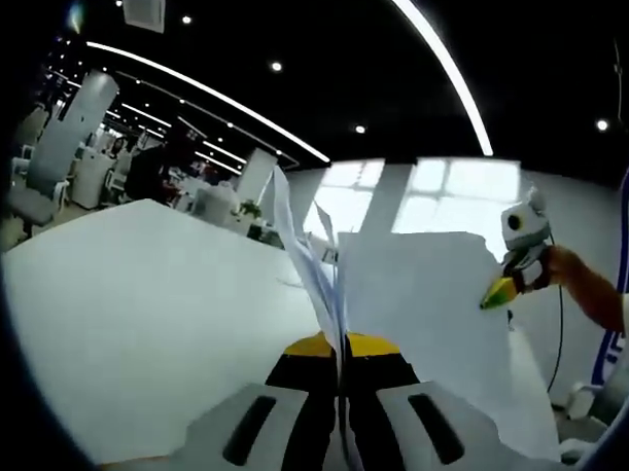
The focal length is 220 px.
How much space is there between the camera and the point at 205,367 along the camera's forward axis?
125mm

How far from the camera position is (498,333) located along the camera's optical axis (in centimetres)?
16.6

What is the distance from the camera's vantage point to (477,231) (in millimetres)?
2092

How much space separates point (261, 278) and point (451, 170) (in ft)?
10.41

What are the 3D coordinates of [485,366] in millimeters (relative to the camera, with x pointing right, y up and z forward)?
(192, -156, 156)

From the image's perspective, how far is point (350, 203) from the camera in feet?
13.24

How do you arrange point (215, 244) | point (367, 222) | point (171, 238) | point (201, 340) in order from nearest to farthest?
point (201, 340)
point (171, 238)
point (215, 244)
point (367, 222)

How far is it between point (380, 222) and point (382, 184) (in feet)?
2.39

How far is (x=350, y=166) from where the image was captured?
4444 millimetres

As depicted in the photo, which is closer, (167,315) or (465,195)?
(167,315)

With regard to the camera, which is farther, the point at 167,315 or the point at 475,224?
the point at 475,224

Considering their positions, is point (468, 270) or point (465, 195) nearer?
point (468, 270)

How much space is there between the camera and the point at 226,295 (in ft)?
0.92

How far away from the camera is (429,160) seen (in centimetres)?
293.8

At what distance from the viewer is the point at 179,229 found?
1.699 ft

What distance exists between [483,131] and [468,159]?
956 mm

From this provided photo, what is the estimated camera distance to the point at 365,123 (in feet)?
10.82

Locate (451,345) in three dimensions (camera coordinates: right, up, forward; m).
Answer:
(0.141, -0.118, 0.174)

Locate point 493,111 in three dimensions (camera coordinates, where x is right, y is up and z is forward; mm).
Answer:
(2074, 1488, 1579)

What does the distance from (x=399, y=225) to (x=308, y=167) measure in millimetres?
3627

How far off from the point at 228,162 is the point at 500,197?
269.08 inches

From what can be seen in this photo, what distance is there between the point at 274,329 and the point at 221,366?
0.358 feet

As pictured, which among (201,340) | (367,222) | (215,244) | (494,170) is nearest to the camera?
(201,340)
